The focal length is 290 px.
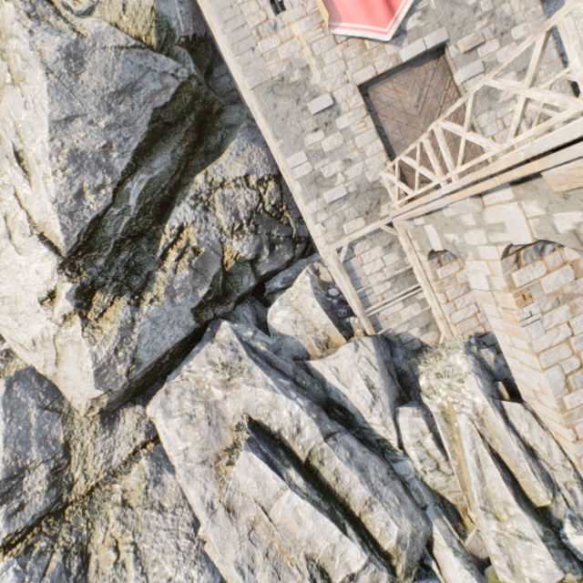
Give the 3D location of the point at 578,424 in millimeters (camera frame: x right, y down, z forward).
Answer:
(6324, 2936, 6414)

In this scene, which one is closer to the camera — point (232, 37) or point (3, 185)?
point (232, 37)

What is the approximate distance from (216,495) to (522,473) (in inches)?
296

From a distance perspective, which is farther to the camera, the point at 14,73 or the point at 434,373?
the point at 14,73

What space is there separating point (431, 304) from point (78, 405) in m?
12.2

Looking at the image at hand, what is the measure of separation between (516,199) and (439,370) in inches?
210

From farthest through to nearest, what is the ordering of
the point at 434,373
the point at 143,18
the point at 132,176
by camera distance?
the point at 143,18, the point at 132,176, the point at 434,373

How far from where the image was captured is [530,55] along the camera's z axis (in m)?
9.02

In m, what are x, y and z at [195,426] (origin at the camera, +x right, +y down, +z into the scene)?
(-2.83, 3.98, 8.58)

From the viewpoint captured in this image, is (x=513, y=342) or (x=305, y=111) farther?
(x=305, y=111)

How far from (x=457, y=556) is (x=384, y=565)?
1771 millimetres

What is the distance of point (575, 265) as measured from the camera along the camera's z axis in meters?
6.06

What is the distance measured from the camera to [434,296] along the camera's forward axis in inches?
376

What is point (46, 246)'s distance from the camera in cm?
840

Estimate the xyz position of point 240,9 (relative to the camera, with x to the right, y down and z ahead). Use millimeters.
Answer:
(-1500, -8365, 8648)

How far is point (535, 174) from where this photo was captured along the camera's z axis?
171 inches

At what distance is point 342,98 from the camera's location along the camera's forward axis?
899 centimetres

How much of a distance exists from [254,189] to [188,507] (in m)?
10.2

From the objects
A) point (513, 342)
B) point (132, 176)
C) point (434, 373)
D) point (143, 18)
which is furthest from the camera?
point (143, 18)

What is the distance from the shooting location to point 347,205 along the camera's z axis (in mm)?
9312

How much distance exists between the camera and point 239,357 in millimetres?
9008

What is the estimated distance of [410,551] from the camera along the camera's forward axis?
269 inches

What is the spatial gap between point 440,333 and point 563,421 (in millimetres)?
3813
